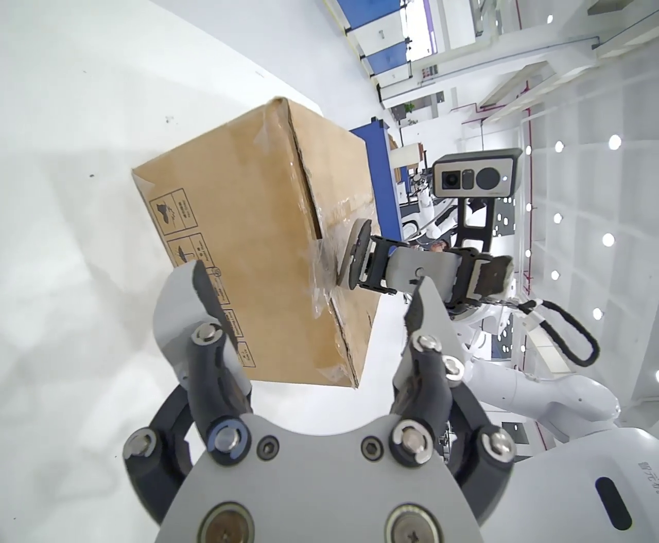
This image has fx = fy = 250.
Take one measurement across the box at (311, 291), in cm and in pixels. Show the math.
True size ~ 23.7 cm
Endpoints: (229, 123), (357, 385)
Size in pixels = sqrt((357 - 229)**2 + (385 - 123)**2) = 292 px
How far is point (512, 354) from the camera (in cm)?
653.8
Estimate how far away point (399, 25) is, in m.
4.093
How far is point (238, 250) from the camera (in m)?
0.207
